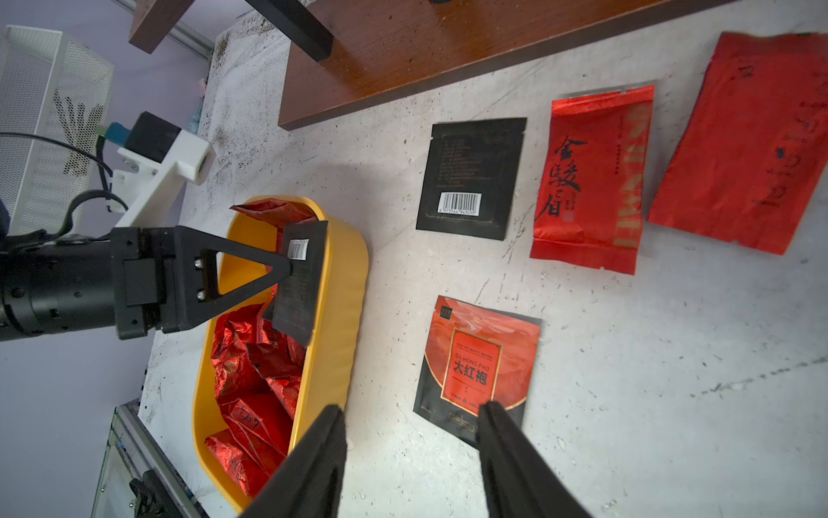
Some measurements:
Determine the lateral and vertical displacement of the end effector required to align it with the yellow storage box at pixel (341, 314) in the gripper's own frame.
The gripper should go 5.7 centimeters left and 6.1 centimeters down.
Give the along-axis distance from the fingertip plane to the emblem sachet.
Estimated 8.9 centimeters.
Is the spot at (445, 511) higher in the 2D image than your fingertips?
No.
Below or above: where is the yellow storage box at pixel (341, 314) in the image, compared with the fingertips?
In the image, the yellow storage box at pixel (341, 314) is above the fingertips.
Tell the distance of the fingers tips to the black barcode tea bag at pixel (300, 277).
Looks like 16.7 centimeters.
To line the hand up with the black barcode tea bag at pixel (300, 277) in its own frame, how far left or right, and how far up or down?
Move 8.9 centimeters left and 3.3 centimeters down.
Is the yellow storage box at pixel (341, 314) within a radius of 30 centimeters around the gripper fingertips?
Yes.
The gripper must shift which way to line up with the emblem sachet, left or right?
For the emblem sachet, it's right.
